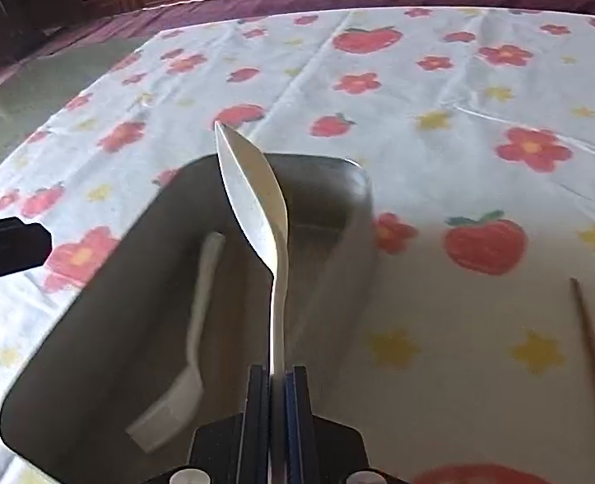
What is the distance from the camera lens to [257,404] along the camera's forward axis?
0.10m

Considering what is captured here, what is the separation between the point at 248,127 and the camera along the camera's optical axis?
0.44 m

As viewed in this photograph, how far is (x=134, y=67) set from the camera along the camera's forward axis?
0.66m

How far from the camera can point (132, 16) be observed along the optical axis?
1.41 meters

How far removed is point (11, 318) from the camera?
0.32 meters

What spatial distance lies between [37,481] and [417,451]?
192 millimetres

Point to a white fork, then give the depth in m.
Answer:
(172, 406), 0.225 m

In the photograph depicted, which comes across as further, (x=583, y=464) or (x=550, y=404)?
(x=550, y=404)

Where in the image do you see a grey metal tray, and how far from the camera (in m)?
[81,352], 0.239 m

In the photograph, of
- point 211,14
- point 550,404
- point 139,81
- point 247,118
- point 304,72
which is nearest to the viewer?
point 550,404

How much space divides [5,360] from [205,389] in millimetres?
154

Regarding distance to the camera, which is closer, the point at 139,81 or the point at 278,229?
the point at 278,229

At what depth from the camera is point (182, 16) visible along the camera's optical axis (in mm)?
1237

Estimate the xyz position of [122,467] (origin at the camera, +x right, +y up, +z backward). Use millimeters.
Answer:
(-85, -110, -220)

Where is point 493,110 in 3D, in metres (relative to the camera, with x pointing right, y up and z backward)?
(0.159, 0.106, -0.380)

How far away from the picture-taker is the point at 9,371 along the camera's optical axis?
28.2cm

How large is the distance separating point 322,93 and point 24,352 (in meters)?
0.33

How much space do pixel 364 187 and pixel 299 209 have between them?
0.06m

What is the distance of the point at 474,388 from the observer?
0.707 feet

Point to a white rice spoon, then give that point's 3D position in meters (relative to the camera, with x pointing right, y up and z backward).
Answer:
(253, 206), at (-0.013, 0.011, -0.155)
